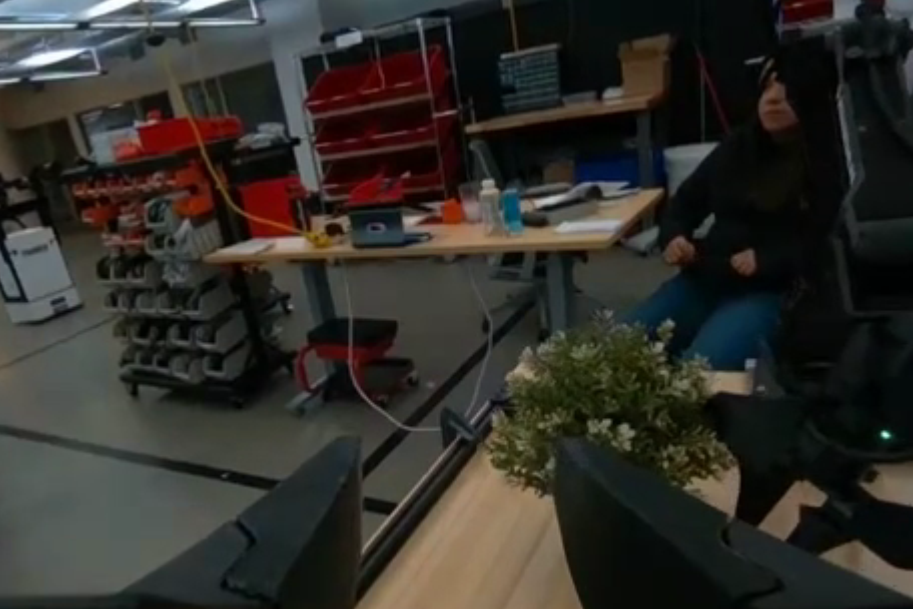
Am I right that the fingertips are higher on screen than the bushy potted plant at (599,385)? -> No.
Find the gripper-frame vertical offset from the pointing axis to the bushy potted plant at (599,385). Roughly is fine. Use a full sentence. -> In the gripper's own frame, the vertical correction needed to align with the bushy potted plant at (599,385) is 5 inches down.
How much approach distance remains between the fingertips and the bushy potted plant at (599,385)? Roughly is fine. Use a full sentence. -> Moving straight along its axis, the tool tip reaches the level of the bushy potted plant at (599,385) after 15 inches.
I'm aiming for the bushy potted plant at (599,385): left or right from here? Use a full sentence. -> Relative to my fingers, the bushy potted plant at (599,385) is on my right.
